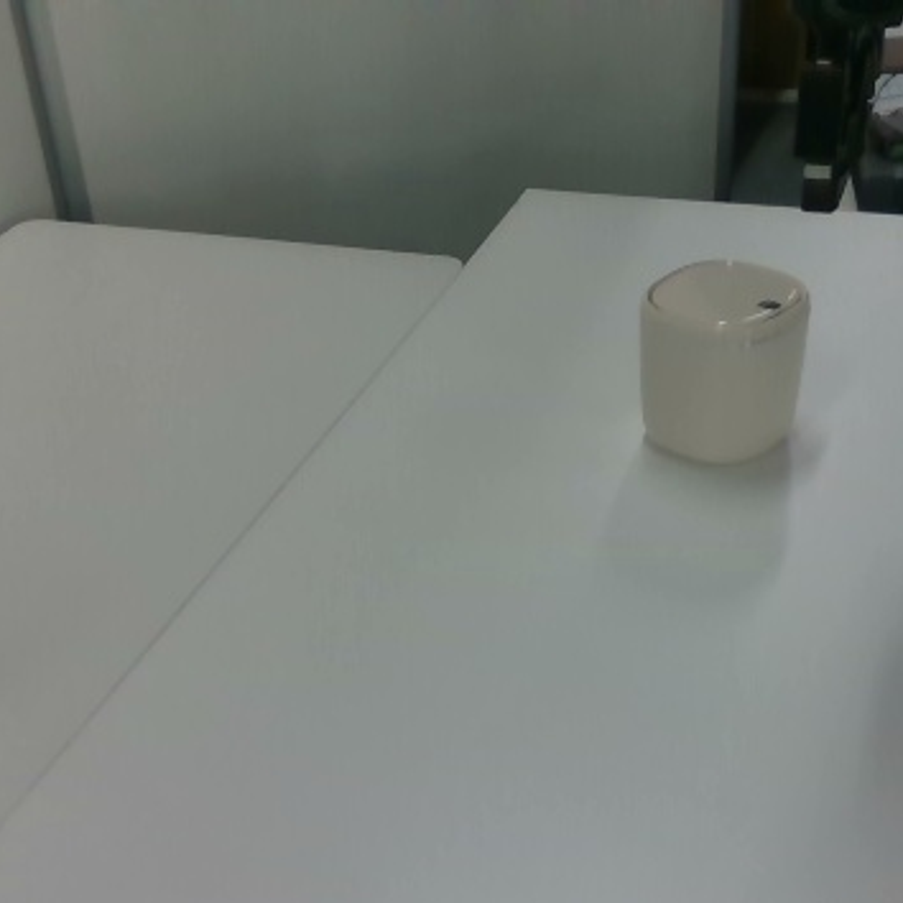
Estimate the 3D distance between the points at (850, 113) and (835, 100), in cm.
3.5
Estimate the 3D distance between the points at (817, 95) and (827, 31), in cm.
4.2
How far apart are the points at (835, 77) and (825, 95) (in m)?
0.012
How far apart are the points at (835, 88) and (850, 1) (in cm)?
5.2
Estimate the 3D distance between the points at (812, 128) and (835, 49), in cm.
4.8
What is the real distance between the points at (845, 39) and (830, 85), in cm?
3.5
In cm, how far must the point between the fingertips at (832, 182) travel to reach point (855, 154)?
4.4
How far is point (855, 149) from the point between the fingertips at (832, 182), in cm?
4.5
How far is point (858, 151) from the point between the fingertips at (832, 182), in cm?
4.5
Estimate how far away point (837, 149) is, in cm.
95.9
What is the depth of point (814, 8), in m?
0.947
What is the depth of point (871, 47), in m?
0.989
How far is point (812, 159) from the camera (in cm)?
96.7
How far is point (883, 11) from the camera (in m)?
0.939
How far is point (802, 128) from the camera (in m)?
0.956
